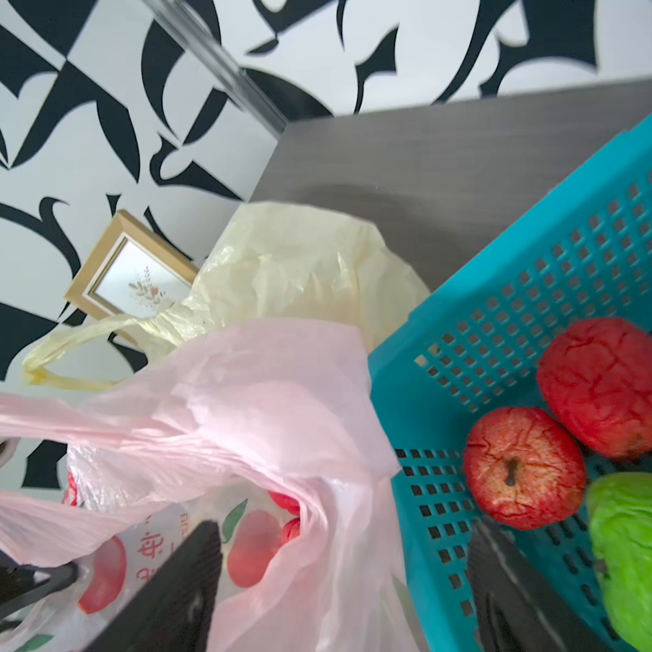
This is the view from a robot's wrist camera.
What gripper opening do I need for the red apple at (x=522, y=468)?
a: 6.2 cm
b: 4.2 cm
a
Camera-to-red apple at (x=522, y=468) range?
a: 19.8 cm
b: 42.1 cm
a
